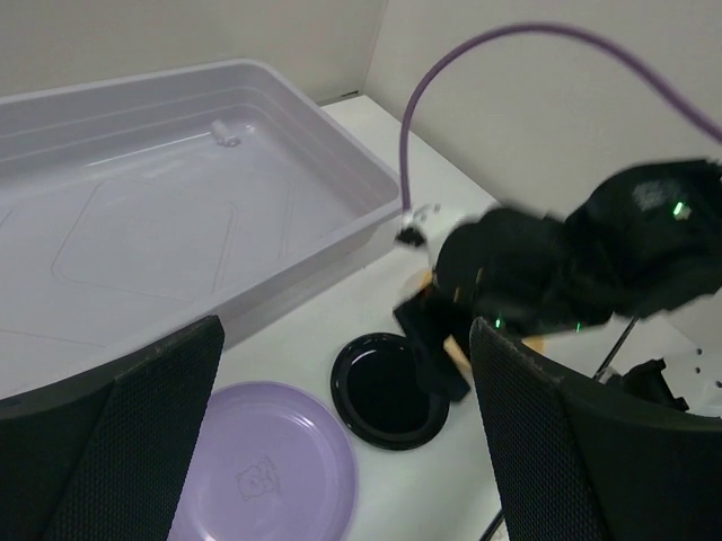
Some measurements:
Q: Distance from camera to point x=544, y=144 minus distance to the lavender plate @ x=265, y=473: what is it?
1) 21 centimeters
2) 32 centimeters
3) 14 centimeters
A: 2
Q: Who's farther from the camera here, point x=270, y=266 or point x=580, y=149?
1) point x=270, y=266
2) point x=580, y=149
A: 2
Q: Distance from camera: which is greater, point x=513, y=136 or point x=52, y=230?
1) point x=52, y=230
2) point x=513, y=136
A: 2
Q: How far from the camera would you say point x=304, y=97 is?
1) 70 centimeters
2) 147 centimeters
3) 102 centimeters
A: 1
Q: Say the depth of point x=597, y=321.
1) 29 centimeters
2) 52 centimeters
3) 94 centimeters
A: 1
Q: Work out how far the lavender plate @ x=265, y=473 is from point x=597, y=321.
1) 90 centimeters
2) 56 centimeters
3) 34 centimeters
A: 3
